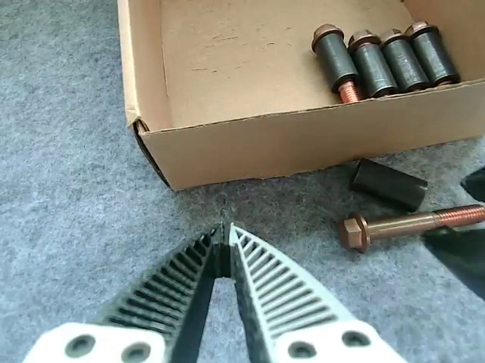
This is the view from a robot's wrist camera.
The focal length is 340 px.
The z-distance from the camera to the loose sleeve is 17 cm.
